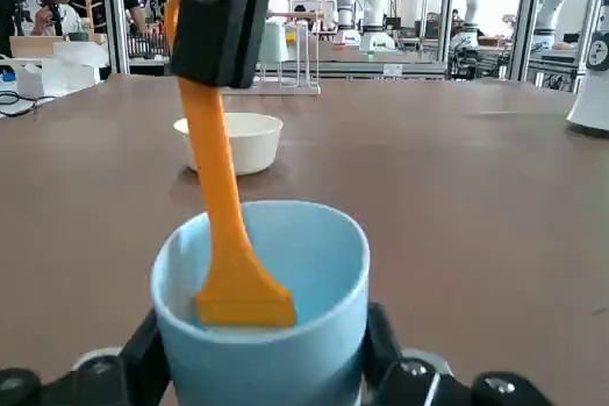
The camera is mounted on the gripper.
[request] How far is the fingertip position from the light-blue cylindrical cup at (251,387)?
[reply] I'd put it at 5 cm.
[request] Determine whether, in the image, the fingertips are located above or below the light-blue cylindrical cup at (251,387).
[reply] The fingertips appear above the light-blue cylindrical cup at (251,387) in the image.
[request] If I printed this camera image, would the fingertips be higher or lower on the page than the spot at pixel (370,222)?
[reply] The fingertips are lower in the camera image.
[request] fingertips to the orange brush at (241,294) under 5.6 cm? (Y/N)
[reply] Y
